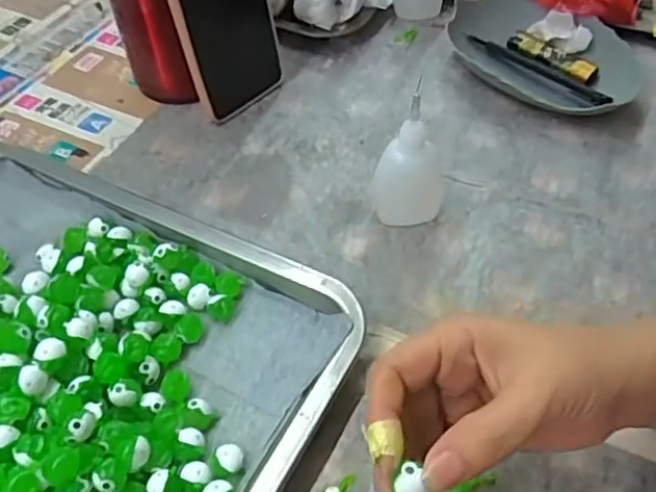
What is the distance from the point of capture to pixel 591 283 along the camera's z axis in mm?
395

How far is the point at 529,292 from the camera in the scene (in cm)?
39.4

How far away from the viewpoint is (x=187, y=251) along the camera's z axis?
0.405 m

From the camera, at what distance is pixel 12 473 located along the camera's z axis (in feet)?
1.006

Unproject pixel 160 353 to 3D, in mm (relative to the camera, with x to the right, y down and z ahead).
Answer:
(-89, 58, 363)

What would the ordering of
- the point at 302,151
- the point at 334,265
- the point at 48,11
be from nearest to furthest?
the point at 334,265
the point at 302,151
the point at 48,11

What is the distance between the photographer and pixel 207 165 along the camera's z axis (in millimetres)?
473

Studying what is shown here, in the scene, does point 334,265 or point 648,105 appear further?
point 648,105

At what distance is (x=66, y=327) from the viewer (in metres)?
0.348

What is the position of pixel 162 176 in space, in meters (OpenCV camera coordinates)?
(-0.115, -0.050, 0.467)

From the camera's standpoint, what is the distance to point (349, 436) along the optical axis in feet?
1.117

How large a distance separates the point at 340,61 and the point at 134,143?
18.1 cm

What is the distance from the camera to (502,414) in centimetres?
23.6

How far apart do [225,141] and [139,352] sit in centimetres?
18.9

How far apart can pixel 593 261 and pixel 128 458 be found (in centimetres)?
29.2

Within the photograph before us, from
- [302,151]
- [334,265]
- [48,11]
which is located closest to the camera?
[334,265]

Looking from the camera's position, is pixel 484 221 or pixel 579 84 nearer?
pixel 484 221

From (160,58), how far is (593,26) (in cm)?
34.9

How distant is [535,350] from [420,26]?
0.391 metres

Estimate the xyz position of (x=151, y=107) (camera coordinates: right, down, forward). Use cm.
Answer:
(-13.7, -11.0, 51.8)

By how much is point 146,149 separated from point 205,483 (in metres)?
0.258

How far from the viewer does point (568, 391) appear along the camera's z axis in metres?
0.240

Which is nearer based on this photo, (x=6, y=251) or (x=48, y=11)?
(x=6, y=251)
